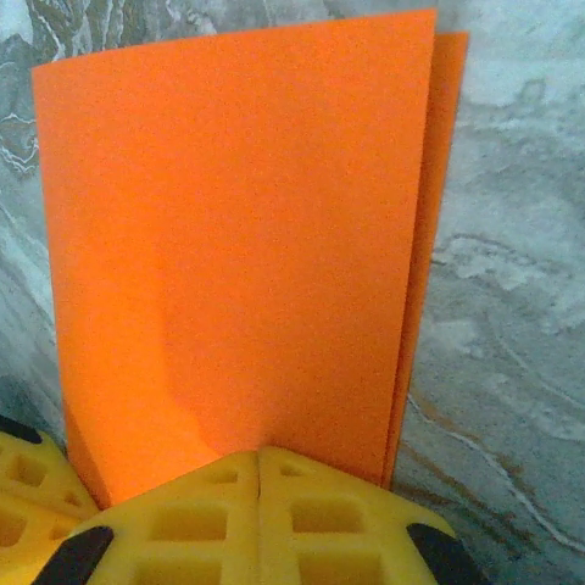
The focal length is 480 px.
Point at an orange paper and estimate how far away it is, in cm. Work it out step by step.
Pixel: (230, 176)
Edge pixels: (232, 34), (270, 442)
Apparent span = sqrt((270 - 232)**2 + (442 - 34)**2) = 410 px
Real span ~ 7.3 cm
Depth = focal length * real span / apparent span = 480 * 7.3 / 410 = 8.5 cm
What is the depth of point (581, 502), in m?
0.060
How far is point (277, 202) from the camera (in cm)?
7.9
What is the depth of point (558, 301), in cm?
5.8
